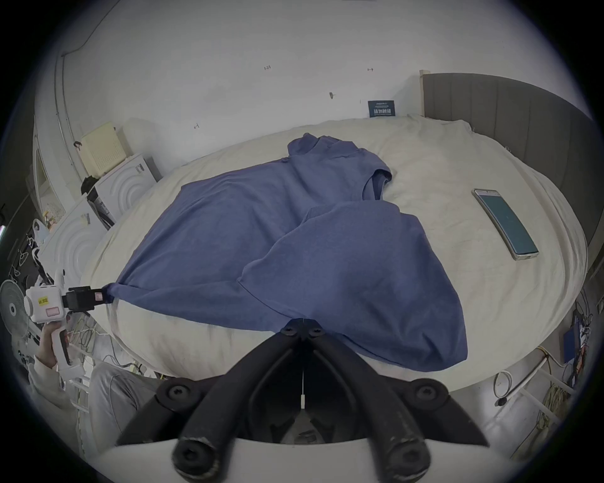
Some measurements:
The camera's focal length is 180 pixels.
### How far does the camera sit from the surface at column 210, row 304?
188 mm

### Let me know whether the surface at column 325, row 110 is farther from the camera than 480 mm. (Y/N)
Y

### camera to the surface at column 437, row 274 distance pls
141 mm

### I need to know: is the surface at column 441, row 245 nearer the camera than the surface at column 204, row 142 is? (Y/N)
Y

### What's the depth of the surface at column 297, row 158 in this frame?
409 mm

